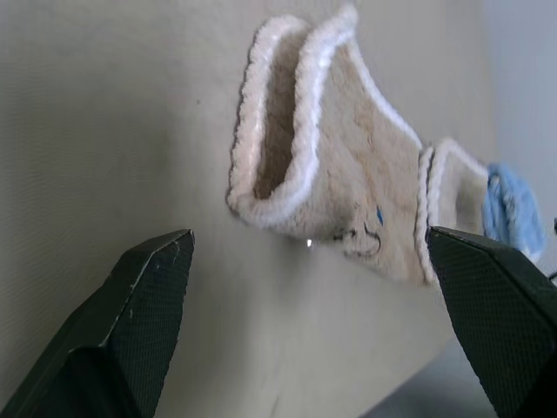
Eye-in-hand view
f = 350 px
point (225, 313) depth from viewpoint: 11.7cm
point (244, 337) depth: 12.3cm
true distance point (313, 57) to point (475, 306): 9.4cm
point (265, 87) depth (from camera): 13.1cm
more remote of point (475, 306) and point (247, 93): point (247, 93)
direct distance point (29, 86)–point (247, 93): 6.9cm
